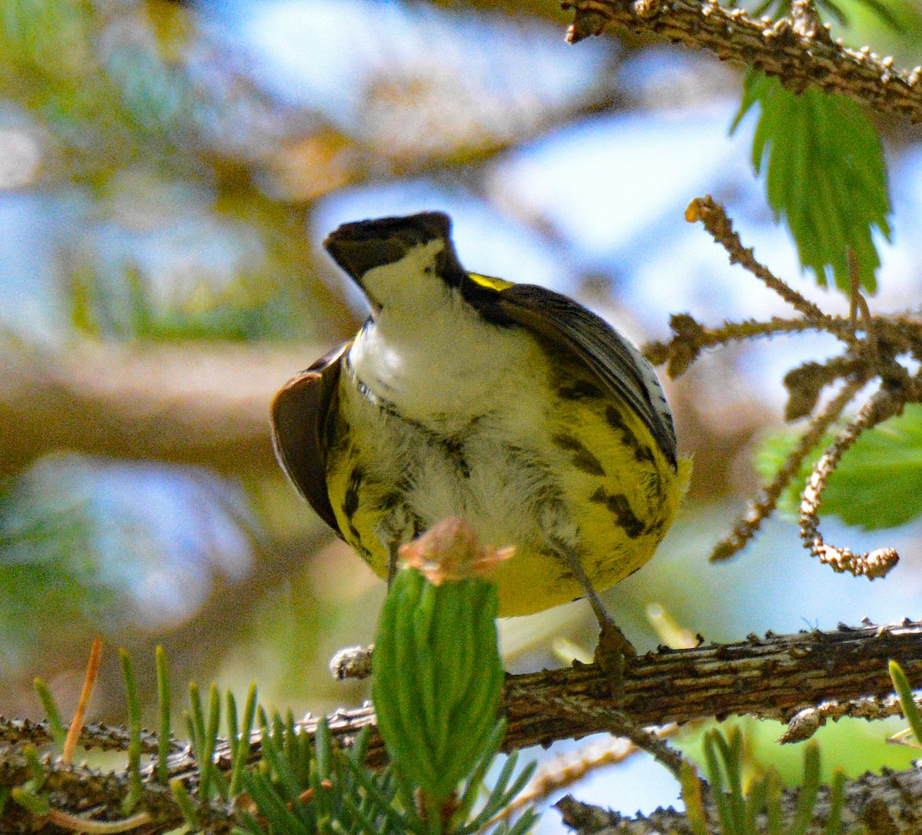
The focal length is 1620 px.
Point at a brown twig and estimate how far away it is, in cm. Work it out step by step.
Pixel: (716, 336)
Endpoints: (645, 352), (842, 319)
Apparent span = √((842 - 645)² + (352 - 319)²) = 200 px
True span ≈ 2.7 cm
Distance from the camera = focal length × true span / apparent span = 1620 × 2.7 / 200 = 21.9 cm
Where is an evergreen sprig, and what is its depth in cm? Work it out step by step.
Pixel: (820, 177)
Endpoints: (754, 70), (872, 291)
Apparent span = √((872 - 754)² + (291 - 70)²) = 251 px
True span ≈ 3.4 cm
Distance from the camera = focal length × true span / apparent span = 1620 × 3.4 / 251 = 21.9 cm
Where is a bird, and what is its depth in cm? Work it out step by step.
Pixel: (482, 425)
Endpoints: (323, 244), (655, 543)
Apparent span = √((655 - 323)² + (543 - 244)²) = 447 px
True span ≈ 6.8 cm
Distance from the camera = focal length × true span / apparent span = 1620 × 6.8 / 447 = 24.6 cm
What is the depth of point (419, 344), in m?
0.240
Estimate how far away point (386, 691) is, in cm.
14.2
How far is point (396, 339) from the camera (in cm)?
24.1
